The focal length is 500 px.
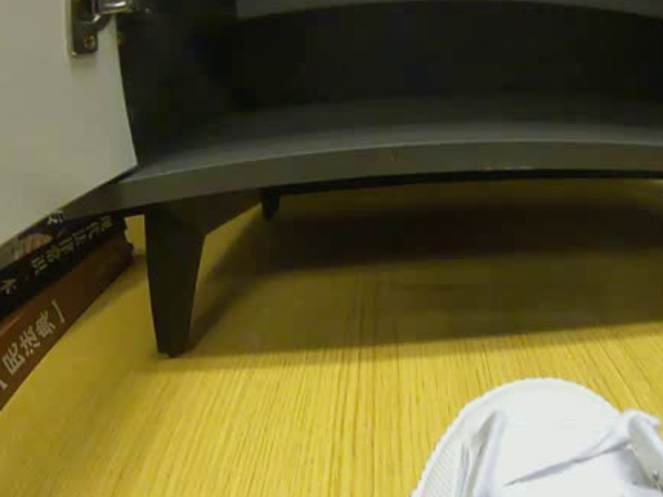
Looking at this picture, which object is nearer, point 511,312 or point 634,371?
point 634,371

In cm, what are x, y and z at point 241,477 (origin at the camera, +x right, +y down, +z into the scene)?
(-4.7, 11.7, 20.3)

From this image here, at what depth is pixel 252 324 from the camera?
12.98 inches

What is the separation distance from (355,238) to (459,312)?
0.16m

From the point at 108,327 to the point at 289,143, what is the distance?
0.21 meters

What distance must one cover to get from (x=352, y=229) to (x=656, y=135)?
0.29 meters

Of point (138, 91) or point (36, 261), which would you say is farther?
point (36, 261)

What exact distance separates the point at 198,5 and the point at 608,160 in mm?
333

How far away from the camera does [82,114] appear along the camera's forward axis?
20.5 centimetres

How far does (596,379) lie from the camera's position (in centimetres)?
22.0

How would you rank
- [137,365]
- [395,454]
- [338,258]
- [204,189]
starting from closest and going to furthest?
[395,454] < [204,189] < [137,365] < [338,258]

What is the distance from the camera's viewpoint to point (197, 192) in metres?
0.26

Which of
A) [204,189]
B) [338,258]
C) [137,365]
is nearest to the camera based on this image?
[204,189]

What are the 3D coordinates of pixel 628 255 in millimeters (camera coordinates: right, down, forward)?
(236, -1, 343)

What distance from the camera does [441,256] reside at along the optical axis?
1.254 feet

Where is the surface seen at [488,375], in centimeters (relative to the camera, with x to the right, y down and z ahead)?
(8.2, 7.6, 24.1)

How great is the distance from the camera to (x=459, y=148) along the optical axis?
0.25m

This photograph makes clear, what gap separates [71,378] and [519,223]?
40.1cm

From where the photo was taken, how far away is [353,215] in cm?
50.2

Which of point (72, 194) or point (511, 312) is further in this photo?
point (511, 312)

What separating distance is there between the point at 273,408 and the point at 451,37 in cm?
43.5

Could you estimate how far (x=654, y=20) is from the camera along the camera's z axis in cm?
40.8

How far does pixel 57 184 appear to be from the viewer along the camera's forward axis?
192 mm
